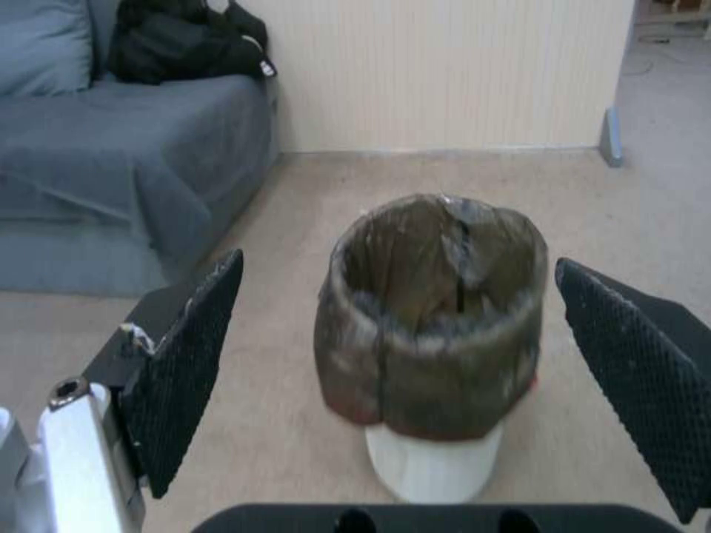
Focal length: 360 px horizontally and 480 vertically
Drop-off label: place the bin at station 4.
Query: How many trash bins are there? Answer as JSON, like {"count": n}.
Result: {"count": 1}
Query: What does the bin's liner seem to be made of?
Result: Thin, dark plastic
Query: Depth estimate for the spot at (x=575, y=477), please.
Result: about 493 mm
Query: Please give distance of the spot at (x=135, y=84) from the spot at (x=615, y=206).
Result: about 1453 mm
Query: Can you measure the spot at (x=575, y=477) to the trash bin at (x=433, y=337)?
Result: about 327 mm
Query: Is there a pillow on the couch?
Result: Yes, there is a pillow on the couch.
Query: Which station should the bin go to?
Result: The bin should go to station 4.
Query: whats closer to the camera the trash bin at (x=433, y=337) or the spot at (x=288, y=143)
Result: the trash bin at (x=433, y=337)
